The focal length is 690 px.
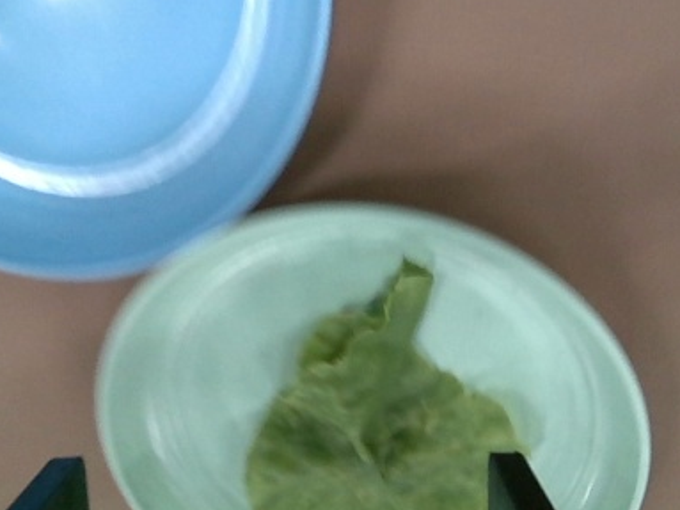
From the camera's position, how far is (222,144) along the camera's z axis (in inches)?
8.24

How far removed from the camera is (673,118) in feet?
0.659

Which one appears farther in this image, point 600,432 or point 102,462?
point 102,462

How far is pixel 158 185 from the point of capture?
220 millimetres

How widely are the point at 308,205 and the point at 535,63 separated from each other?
85 millimetres

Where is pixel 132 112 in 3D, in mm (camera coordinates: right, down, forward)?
(-66, -46, 217)

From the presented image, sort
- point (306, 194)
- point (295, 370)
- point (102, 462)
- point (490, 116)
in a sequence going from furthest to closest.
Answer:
1. point (102, 462)
2. point (295, 370)
3. point (306, 194)
4. point (490, 116)

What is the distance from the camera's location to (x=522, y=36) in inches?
7.68

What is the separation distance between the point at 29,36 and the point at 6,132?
34mm

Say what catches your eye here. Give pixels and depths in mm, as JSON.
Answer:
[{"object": "wrinkly dark-green lettuce leaf", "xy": [377, 452], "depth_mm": 260}, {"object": "pale mint-green plate", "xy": [210, 372], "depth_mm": 255}]

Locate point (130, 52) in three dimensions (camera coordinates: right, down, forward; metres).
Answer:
(-0.065, -0.063, 0.210)

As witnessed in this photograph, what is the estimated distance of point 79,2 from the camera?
0.206 meters

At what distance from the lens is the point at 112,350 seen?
24.0 centimetres

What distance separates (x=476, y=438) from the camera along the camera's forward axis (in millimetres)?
256

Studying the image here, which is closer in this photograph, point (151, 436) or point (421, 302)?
point (421, 302)

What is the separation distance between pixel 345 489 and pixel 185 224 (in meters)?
0.126

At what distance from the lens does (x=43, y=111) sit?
0.223 m

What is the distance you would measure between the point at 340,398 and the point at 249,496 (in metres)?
0.070
